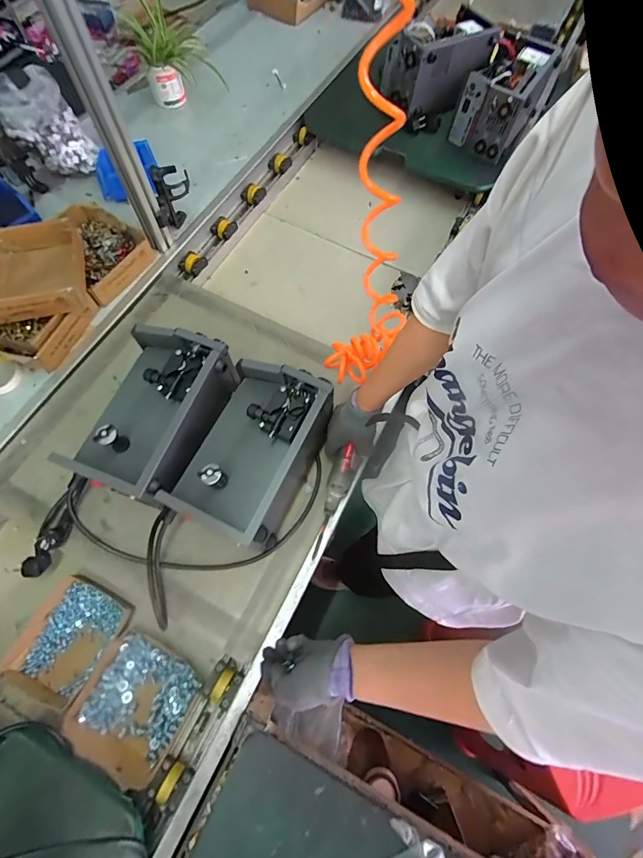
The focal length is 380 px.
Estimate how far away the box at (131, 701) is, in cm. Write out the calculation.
Edge pixels: (172, 651), (98, 765)
Real size ≈ 22.6 cm
Size in pixels = √((172 - 98)² + (765 - 651)²) = 136 px
Distance = focal length × real size / size in pixels = 380 × 22.6 / 136 = 63.1 cm
